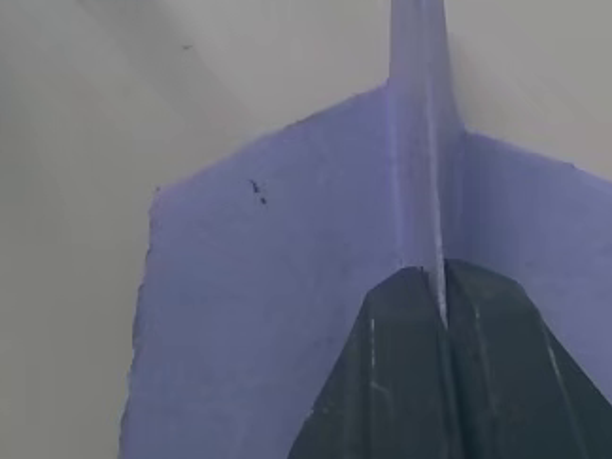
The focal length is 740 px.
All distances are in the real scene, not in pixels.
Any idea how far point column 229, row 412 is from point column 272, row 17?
approx 10 cm

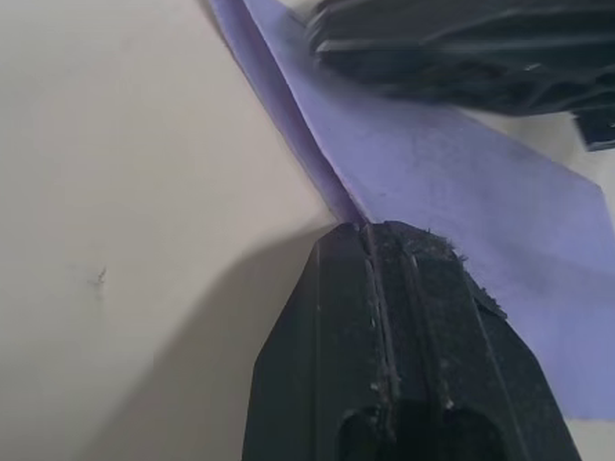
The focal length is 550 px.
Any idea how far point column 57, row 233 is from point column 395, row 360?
approx 5 cm

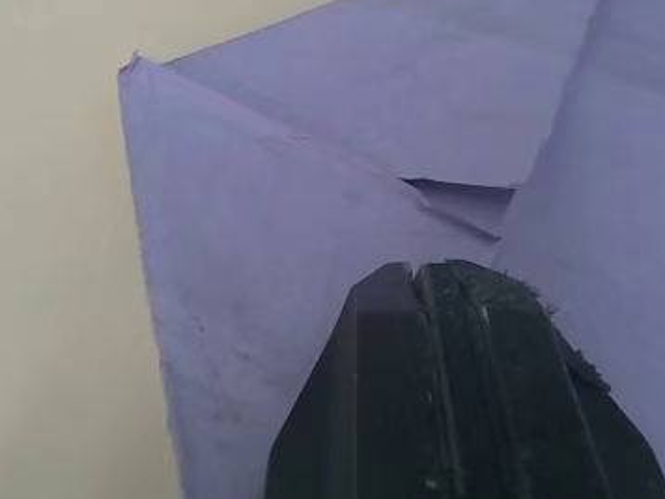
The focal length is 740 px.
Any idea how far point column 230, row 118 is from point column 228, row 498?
approx 6 cm

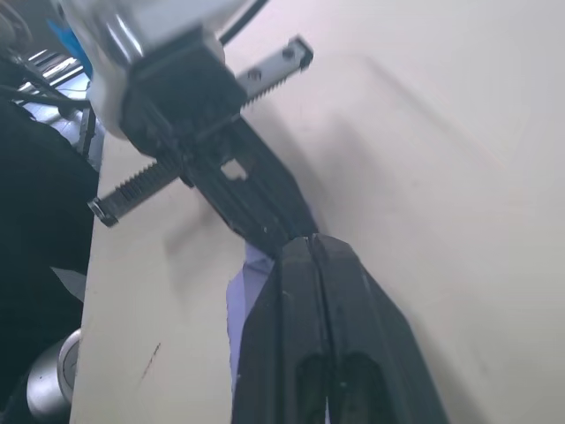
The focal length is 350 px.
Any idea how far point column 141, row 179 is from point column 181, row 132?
approx 4 cm

